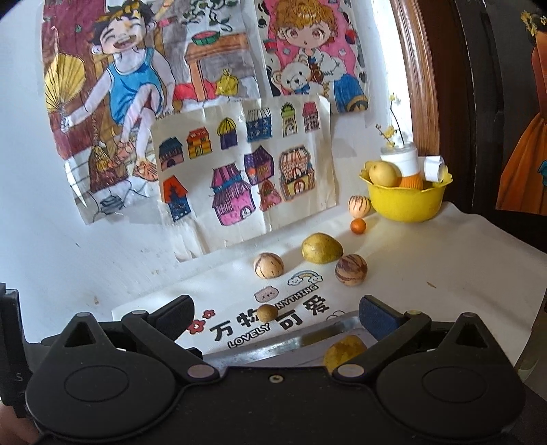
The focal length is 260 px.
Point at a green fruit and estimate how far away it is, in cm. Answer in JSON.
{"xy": [320, 248], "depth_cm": 42.5}
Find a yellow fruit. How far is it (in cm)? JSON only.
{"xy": [382, 173], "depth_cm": 44.4}
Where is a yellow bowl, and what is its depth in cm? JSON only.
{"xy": [403, 204], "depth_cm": 45.8}
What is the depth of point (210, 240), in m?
0.468
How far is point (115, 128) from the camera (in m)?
0.329
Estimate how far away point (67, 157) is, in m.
0.299
